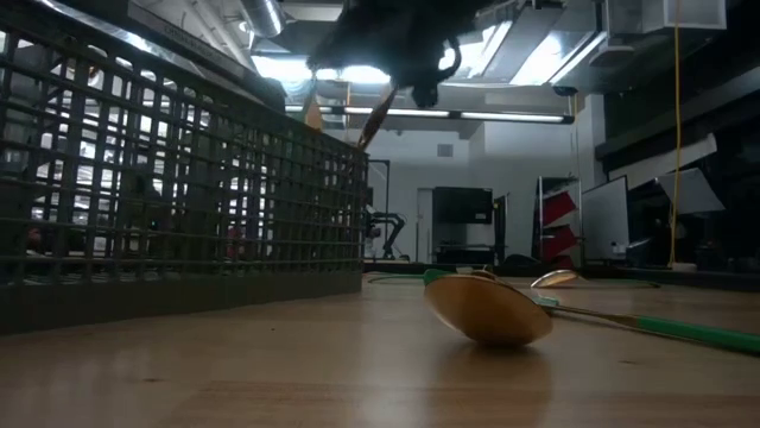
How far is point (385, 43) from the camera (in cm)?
28.7
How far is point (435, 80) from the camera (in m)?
0.315
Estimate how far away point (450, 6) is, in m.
0.312
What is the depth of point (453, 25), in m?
0.324
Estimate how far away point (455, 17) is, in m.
0.319
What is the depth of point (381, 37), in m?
0.290
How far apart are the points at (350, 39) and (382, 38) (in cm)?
7.1
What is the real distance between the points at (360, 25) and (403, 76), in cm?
6.9
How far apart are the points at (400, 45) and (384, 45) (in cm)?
1.4
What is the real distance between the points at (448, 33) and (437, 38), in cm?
1.9
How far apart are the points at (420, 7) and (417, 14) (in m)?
0.009
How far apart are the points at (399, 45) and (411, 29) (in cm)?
1.5
